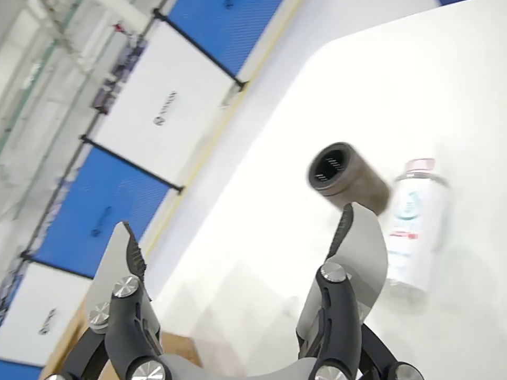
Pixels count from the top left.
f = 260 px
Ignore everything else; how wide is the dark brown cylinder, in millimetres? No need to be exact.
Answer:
48
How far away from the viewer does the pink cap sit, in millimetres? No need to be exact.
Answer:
197
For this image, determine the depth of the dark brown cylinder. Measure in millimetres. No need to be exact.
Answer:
218
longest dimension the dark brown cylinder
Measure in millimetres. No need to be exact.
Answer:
86
